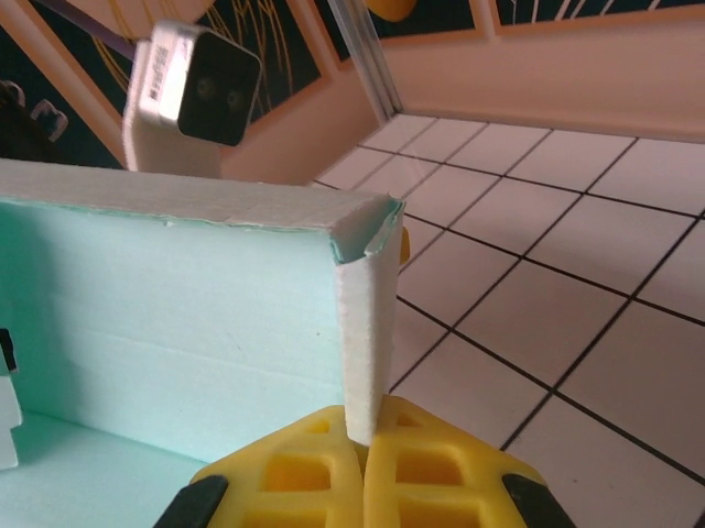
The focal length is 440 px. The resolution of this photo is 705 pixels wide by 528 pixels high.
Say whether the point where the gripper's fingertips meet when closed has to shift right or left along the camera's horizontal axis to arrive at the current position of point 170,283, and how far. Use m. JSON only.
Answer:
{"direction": "left", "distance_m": 0.051}

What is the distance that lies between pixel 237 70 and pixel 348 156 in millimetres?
550

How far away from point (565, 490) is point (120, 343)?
0.863 ft

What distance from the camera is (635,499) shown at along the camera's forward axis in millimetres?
244

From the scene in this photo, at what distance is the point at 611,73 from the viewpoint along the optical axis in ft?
1.549

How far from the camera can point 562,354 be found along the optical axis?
0.323 metres

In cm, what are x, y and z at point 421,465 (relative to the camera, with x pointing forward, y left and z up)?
(7.1, -1.1, -3.2)

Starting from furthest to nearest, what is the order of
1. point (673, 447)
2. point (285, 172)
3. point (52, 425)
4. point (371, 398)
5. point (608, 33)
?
point (285, 172) → point (608, 33) → point (673, 447) → point (52, 425) → point (371, 398)

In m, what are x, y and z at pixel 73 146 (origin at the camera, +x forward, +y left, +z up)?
(0.584, 0.378, 0.165)

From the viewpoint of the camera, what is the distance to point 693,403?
0.265m

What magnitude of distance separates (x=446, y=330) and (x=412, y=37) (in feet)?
1.662

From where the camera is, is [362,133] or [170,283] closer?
[170,283]

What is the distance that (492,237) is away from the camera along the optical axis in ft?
1.457

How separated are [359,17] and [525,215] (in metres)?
0.481

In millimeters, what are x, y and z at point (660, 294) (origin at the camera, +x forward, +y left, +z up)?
(324, -232, -19)

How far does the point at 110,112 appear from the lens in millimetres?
595

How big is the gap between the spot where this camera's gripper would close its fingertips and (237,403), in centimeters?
4.9

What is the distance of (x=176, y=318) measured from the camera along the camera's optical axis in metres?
0.122

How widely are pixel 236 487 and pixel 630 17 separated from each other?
0.542 m

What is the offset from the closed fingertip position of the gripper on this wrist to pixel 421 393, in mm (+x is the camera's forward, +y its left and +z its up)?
(258, -54, -66)

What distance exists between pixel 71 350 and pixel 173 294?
4.8 cm

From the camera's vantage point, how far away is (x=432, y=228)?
19.54 inches

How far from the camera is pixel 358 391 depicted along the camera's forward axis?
7.2 centimetres

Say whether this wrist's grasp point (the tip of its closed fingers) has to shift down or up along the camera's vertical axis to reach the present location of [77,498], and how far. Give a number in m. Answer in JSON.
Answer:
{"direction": "down", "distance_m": 0.036}

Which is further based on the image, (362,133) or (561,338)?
(362,133)

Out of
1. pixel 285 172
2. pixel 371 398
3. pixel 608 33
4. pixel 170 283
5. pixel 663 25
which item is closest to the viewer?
pixel 371 398

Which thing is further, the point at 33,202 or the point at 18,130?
the point at 18,130
